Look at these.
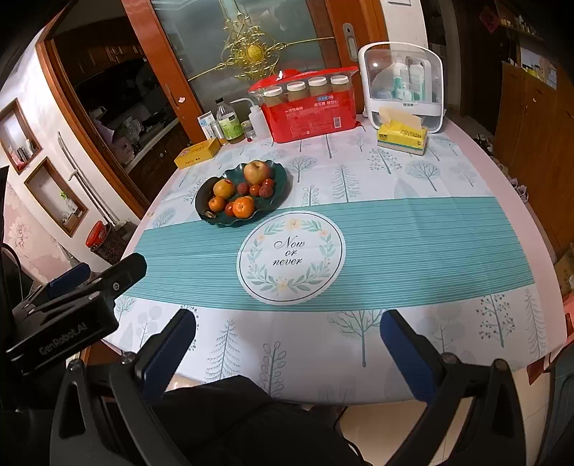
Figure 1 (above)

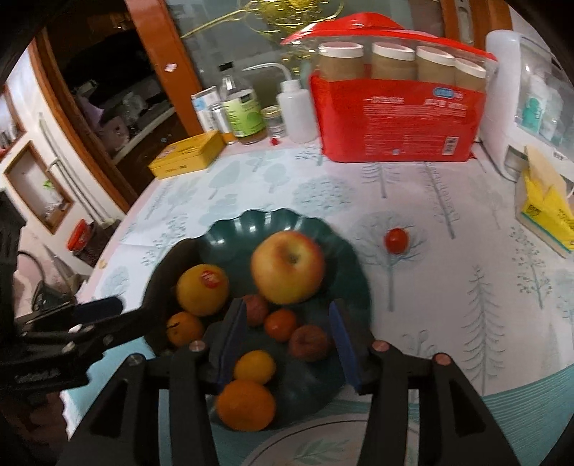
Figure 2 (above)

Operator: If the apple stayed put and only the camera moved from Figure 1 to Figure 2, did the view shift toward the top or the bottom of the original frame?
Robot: the top
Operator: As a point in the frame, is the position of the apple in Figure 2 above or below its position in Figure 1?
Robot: below
